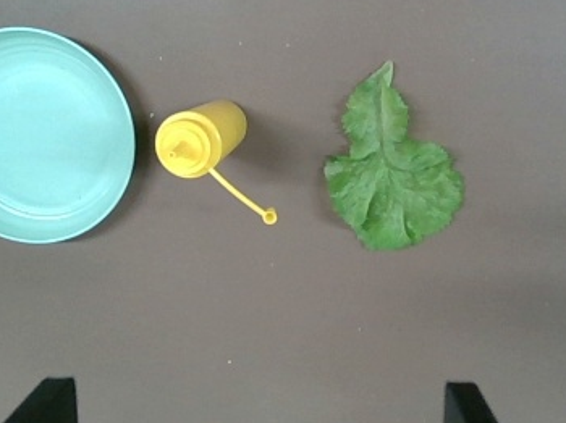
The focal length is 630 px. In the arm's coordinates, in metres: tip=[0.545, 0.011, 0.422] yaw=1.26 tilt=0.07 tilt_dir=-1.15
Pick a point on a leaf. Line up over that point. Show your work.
Leaf: at (395, 186)
Going straight down, the gripper lands at: (316, 158)
Offset right in the picture ≈ 0.072 m
Offset up in the picture ≈ -0.025 m
Picture right, in the arm's axes = (cos(yaw), sin(yaw)) = (cos(1.26), sin(1.26)) = (0.306, 0.952)
Picture up, in the arm's axes = (-sin(yaw), cos(yaw)) = (-0.952, 0.306)
Move = offset right · picture right + offset up · picture up = 0.072 · (0.306, 0.952) + (-0.025) · (-0.952, 0.306) = (0.046, 0.061) m
Target = tip + move = (0.545, 0.011) + (0.046, 0.061) = (0.591, 0.072) m
Distance to move = √(0.046² + 0.061²) = 0.076 m
Lined up already (within 0.02 m)? 0.076 ≥ 0.02, so no
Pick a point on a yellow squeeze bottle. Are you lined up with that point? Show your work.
Yellow squeeze bottle: at (201, 134)
Going straight down, the gripper lands at: (316, 158)
Offset right in the picture ≈ -0.074 m
Offset up in the picture ≈ 0.039 m
Picture right, in the arm's axes = (cos(yaw), sin(yaw)) = (cos(1.26), sin(1.26)) = (0.306, 0.952)
Picture up, in the arm's axes = (-sin(yaw), cos(yaw)) = (-0.952, 0.306)
Move = offset right · picture right + offset up · picture up = -0.074 · (0.306, 0.952) + 0.039 · (-0.952, 0.306) = (-0.060, -0.059) m
Target = tip + move = (0.545, 0.011) + (-0.060, -0.059) = (0.485, -0.048) m
Distance to move = √((-0.060)² + (-0.059)²) = 0.084 m
Lined up (within 0.02 m)? 0.084 ≥ 0.02, so no
